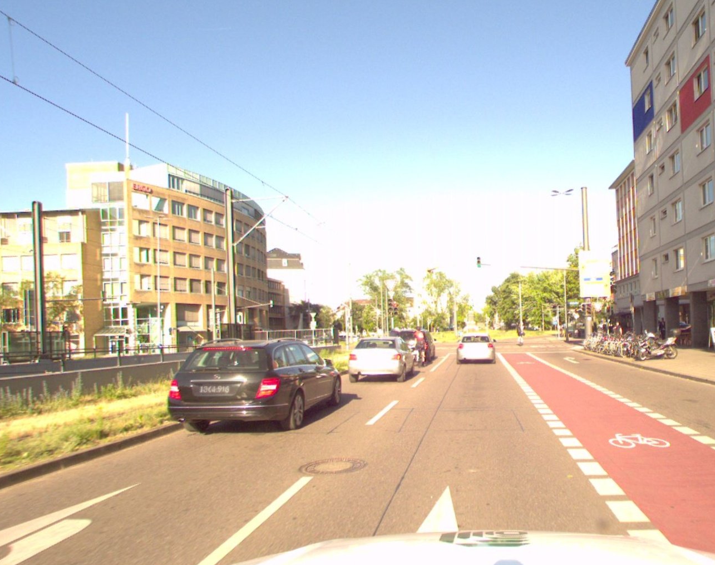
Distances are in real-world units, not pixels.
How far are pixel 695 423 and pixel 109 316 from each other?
87.2m

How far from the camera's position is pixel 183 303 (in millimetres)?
82250

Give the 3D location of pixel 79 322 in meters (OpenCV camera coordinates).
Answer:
(-35.60, 5.67, 82.14)

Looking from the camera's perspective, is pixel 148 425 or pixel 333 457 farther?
pixel 148 425

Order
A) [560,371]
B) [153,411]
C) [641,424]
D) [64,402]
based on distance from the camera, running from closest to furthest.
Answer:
[641,424], [153,411], [64,402], [560,371]

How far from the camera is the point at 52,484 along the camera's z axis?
251 inches

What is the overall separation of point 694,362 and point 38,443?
64.0ft

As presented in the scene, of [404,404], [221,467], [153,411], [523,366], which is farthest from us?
[523,366]

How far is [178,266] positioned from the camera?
8261cm

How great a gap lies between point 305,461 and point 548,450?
300cm

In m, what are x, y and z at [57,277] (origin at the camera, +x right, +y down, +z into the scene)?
(-36.40, -0.19, 78.95)

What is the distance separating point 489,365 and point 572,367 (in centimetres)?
368

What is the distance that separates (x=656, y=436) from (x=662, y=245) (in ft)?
96.3

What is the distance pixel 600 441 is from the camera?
6631 millimetres

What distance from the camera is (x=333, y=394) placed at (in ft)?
37.2

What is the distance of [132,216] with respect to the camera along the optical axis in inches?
3059

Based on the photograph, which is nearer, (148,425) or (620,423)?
(620,423)

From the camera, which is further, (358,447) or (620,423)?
(620,423)

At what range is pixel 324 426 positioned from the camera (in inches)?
361

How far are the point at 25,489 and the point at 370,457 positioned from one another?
11.4ft

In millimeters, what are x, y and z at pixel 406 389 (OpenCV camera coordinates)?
(1394, 2809, 14181)

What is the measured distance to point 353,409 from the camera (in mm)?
10899

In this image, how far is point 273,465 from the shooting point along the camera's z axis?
6.56 m
